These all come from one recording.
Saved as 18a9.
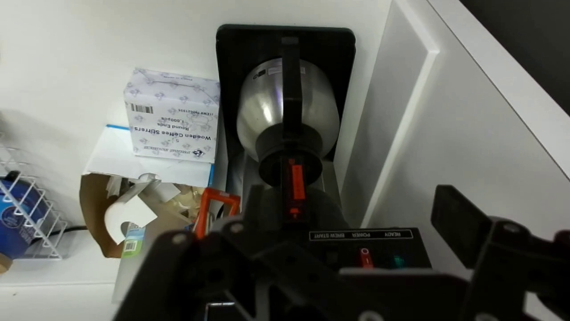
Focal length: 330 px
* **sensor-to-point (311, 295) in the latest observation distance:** 7.9 cm.
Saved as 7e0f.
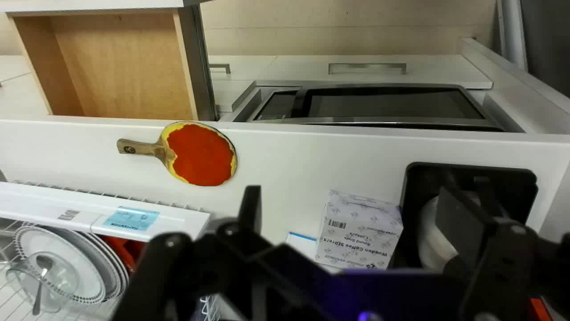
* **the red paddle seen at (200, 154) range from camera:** 66.9 cm.
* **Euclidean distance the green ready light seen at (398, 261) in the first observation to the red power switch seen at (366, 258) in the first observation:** 2.8 cm.
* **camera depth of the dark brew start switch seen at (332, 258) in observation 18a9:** 26.5 cm.
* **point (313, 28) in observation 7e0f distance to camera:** 154.5 cm.
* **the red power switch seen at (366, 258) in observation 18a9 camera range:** 26.4 cm.
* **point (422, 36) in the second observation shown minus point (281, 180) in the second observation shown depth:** 78.4 cm.
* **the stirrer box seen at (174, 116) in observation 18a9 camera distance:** 53.3 cm.
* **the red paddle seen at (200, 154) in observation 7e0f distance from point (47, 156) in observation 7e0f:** 41.0 cm.
